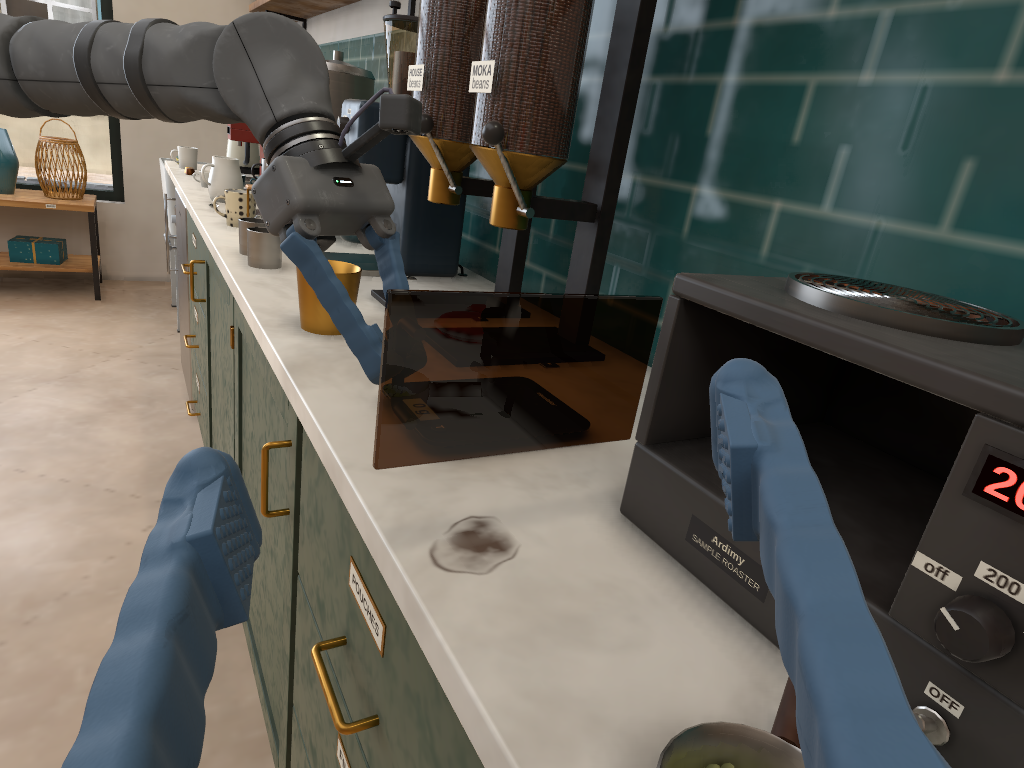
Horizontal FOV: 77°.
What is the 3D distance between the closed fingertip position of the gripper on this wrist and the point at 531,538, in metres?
0.407

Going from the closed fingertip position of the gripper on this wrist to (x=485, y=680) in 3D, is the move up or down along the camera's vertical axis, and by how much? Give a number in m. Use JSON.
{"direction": "down", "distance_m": 0.170}

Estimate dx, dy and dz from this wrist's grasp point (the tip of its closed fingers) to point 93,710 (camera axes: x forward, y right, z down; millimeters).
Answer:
(-79, -54, 30)

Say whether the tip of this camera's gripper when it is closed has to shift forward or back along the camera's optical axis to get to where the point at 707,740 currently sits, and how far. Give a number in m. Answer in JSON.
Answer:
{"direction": "forward", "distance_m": 0.183}

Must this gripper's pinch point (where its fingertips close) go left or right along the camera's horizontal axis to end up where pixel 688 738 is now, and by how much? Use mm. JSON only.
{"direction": "right", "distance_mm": 106}

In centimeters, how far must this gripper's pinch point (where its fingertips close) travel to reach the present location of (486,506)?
43.8

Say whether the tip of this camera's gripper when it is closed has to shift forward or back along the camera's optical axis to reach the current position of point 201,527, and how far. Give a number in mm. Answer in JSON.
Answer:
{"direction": "back", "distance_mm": 38}

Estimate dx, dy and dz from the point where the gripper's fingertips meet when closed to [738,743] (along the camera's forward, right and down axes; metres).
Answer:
(0.185, 0.137, 0.184)

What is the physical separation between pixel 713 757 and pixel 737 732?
2.0 cm

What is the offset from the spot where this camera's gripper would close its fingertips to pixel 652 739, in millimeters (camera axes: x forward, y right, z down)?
(210, 94, 195)

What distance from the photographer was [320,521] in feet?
2.520

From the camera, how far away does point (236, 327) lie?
4.257 feet

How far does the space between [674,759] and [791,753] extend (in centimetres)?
6.6

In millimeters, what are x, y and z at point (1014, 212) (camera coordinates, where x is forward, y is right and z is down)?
(636, 500, -171)

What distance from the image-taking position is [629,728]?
39.0 cm

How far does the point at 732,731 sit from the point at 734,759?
18 mm

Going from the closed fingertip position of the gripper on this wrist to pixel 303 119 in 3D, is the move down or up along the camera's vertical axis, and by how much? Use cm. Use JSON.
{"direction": "up", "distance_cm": 21.7}

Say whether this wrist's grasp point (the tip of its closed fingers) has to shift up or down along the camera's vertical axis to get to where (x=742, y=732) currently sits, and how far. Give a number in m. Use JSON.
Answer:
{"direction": "down", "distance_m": 0.177}

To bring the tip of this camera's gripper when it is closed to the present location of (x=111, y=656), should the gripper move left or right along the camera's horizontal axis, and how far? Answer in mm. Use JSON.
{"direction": "left", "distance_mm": 58}

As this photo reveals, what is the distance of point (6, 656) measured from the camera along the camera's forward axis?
1422mm
